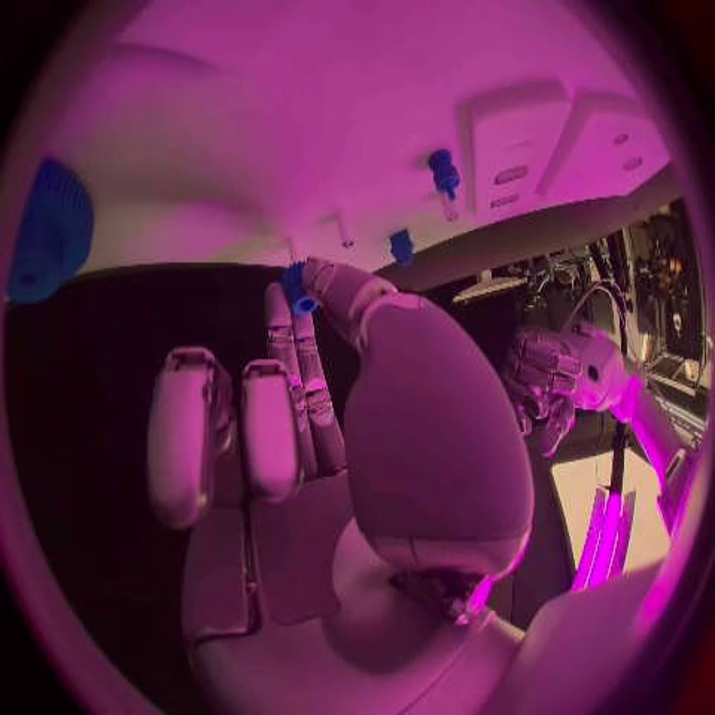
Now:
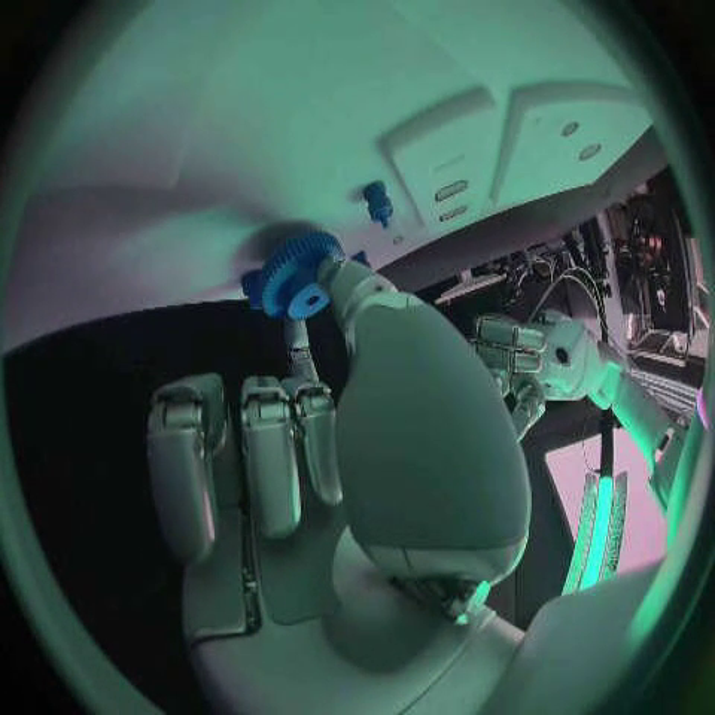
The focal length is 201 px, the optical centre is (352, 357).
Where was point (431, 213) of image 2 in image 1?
[486, 196]
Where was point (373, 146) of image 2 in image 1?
[451, 112]
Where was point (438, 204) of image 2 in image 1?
[496, 188]
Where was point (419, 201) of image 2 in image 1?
[479, 181]
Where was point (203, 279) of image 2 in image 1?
[239, 233]
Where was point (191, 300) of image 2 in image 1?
[221, 258]
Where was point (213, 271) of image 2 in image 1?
[252, 225]
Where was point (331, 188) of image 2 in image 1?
[400, 146]
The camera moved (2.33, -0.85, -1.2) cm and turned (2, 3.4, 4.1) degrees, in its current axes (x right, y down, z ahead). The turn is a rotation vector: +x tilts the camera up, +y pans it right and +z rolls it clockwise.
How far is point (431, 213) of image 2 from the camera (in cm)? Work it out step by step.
Same point in image 1: (486, 196)
Lens distortion: too large to triangulate
Depth ≈ 12.7 cm
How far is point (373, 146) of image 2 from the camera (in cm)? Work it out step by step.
Same point in image 1: (451, 112)
Lens distortion: too large to triangulate
Depth ≈ 6.9 cm
